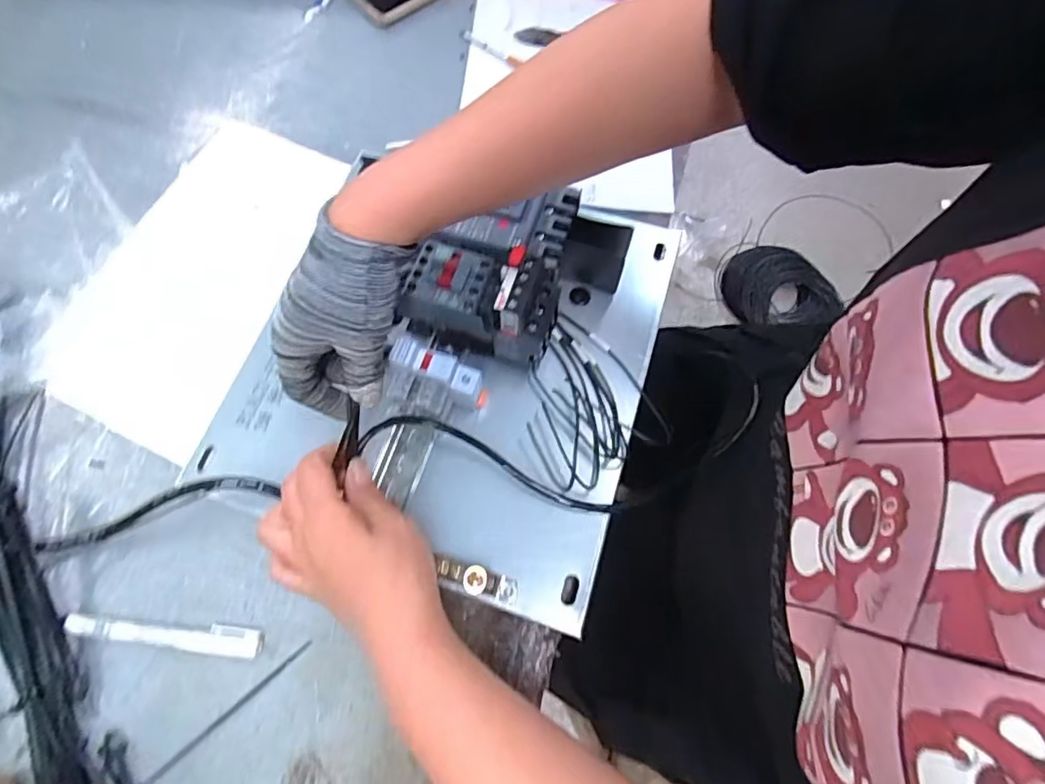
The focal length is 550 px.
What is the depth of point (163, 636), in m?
0.372
